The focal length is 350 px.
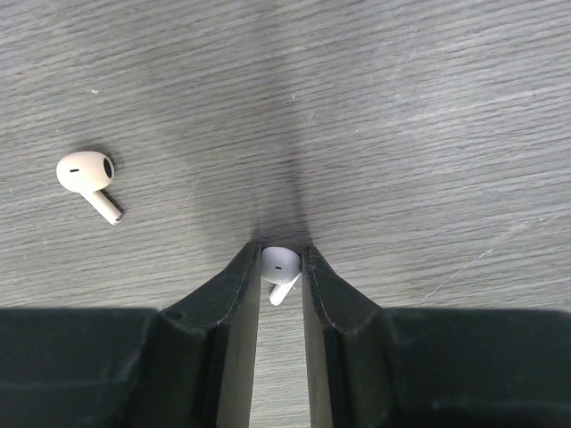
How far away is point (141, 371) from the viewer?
3.6 cm

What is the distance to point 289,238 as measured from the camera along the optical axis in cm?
14.7

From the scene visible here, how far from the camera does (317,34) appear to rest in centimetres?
11.1

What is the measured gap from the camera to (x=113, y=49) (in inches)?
4.51

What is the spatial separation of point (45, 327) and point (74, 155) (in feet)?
0.36

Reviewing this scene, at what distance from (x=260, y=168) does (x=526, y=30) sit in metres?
0.10

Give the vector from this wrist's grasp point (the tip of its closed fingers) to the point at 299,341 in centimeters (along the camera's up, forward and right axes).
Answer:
(-4.7, 2.7, 0.9)

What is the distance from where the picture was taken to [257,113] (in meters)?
0.12

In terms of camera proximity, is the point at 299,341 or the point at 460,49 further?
the point at 299,341

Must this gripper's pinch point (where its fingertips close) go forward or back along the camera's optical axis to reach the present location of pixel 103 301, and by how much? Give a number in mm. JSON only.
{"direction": "forward", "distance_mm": 19}

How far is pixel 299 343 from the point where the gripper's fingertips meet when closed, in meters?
0.06

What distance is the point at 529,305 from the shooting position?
160 mm

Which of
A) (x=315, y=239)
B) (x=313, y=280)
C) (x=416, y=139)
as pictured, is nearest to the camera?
(x=313, y=280)

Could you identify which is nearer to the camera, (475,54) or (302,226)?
(475,54)

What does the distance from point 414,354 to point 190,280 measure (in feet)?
0.46

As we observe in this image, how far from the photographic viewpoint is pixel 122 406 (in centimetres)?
3.2

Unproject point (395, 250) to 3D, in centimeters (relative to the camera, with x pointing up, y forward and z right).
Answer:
(-1.6, 14.8, 4.6)

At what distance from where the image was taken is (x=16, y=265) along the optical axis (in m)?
0.16

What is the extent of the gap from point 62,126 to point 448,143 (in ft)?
0.46

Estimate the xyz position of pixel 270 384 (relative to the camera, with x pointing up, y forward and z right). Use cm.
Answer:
(-9.5, 19.3, -0.9)

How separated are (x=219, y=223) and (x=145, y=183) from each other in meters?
0.03

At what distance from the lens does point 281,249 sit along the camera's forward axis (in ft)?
0.48

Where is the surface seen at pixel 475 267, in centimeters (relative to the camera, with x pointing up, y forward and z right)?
(-2.3, 15.1, 8.2)

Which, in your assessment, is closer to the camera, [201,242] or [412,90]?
[412,90]

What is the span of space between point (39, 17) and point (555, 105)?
17.3 cm

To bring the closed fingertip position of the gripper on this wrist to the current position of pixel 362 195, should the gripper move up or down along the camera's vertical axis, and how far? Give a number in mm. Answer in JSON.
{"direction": "up", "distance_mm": 25}

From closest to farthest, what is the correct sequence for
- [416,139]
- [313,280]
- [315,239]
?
[313,280] < [416,139] < [315,239]
